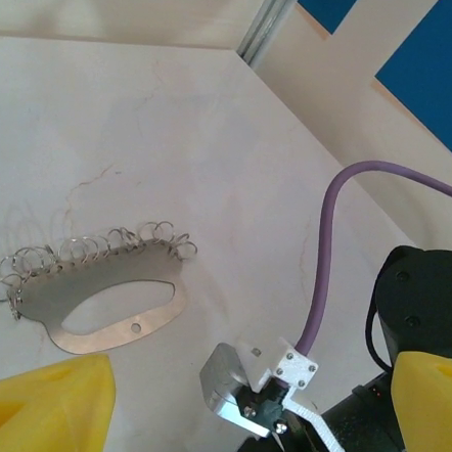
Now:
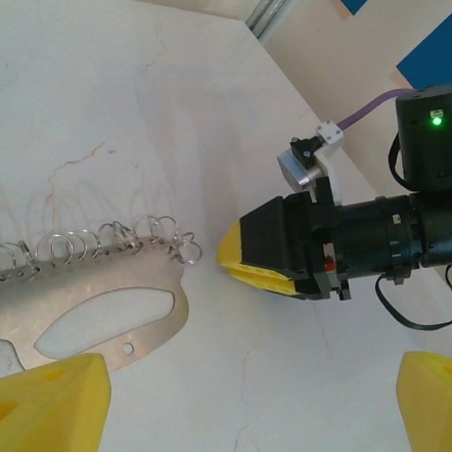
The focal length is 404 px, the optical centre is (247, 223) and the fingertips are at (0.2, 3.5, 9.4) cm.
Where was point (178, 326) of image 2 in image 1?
[178, 310]
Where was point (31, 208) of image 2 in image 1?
[53, 220]
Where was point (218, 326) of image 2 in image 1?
[213, 310]
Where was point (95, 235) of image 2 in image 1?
[105, 239]
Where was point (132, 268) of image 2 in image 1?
[138, 264]
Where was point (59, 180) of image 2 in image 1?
[75, 198]
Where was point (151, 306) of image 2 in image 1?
[155, 294]
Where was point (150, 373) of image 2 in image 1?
[156, 347]
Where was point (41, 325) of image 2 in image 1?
[66, 309]
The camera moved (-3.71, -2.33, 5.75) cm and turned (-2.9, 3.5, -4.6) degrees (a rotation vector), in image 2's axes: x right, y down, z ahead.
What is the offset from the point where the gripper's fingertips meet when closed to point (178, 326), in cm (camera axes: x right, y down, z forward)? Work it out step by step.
Match in image 1: (178, 310)
Lens distortion: small
With the camera's turn undone = (178, 310) rotated by (2.9, -3.5, 4.6) degrees = (147, 283)
Shift in y = 283 − 326 = -43 px
Pixels from centre = 283 − 223 = 60 px
Depth = (focal length × move down − pixels from centre × move ahead) ÷ shift = (404 × (-2.33) − 60 × 5.75) ÷ (-43) = (-941.32 − 345) ÷ (-43) = -1286.32 ÷ (-43) = 29.9 cm
Right of the camera = (x − centre x) × depth ÷ focal length = (178 − 247) × 29.9 ÷ 404 = -5.1 cm
Down from the camera = (y − centre y) × depth ÷ focal length = (326 − 223) × 29.9 ÷ 404 = 7.6 cm
From the fingertips = (right, down, depth) − fingertips = (-5.1, 7.6, 29.9) − (0.2, 3.5, 9.4) = (-5.3, 4.1, 20.5) cm
Between the fingers? no
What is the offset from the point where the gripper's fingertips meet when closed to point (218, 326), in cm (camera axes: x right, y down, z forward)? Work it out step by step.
Match in image 1: (213, 310)
Lens distortion: small
With the camera's turn undone = (213, 310) rotated by (2.9, -3.5, 4.6) degrees = (182, 285)
Shift in y = 285 − 326 = -41 px
Pixels from centre = 285 − 223 = 62 px
Depth = (focal length × move down − pixels from centre × move ahead) ÷ shift = (404 × (-2.33) − 62 × 5.75) ÷ (-41) = (-941.32 − 356.5) ÷ (-41) = -1297.82 ÷ (-41) = 31.7 cm
Right of the camera = (x − centre x) × depth ÷ focal length = (218 − 247) × 31.7 ÷ 404 = -2.3 cm
Down from the camera = (y − centre y) × depth ÷ focal length = (326 − 223) × 31.7 ÷ 404 = 8.1 cm
From the fingertips = (right, down, depth) − fingertips = (-2.3, 8.1, 31.7) − (0.2, 3.5, 9.4) = (-2.5, 4.6, 22.3) cm
Between the fingers? no
